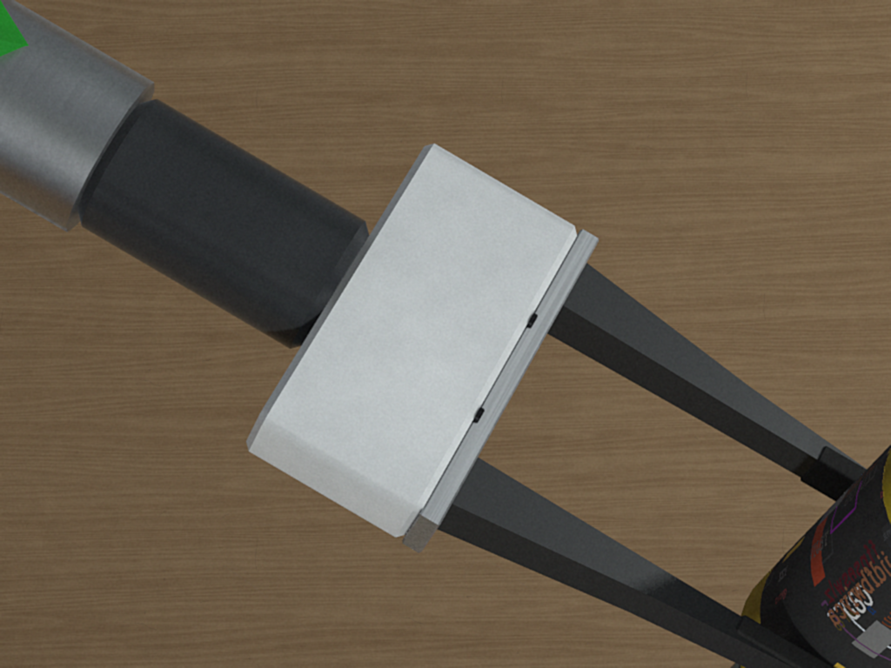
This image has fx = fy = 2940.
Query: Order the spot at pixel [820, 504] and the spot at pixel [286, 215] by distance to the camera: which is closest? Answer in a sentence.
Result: The nearer one is the spot at pixel [286, 215].
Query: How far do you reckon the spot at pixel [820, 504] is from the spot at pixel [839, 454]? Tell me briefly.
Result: Roughly 122.8 cm.
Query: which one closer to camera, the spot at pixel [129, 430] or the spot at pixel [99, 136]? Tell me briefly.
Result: Going with the spot at pixel [99, 136].
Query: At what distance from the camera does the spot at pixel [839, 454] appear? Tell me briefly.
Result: Depth: 80.8 cm.
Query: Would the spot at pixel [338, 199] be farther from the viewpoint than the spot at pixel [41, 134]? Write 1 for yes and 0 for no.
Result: 1
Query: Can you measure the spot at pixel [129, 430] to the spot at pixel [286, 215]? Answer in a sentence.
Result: The distance is about 127.9 cm.
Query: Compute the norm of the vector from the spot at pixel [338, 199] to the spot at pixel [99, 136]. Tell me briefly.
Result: Roughly 134.9 cm.
